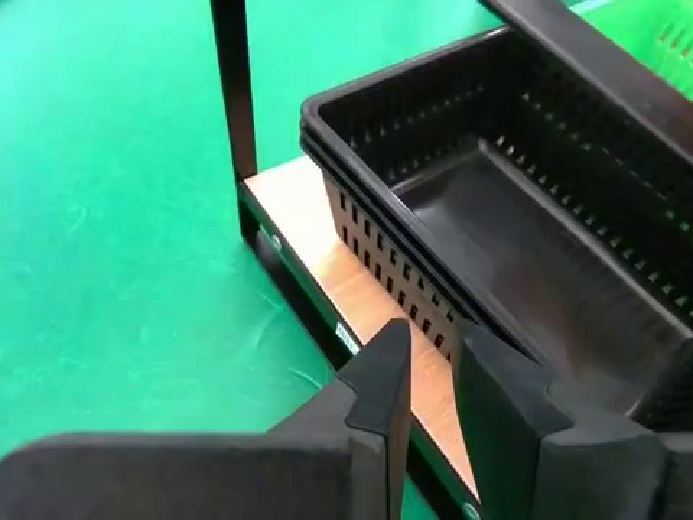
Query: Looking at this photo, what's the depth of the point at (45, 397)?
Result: Somewhere near 195 mm.
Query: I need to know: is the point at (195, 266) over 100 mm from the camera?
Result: yes
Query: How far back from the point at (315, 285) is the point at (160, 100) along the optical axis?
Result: My estimate is 119 mm.
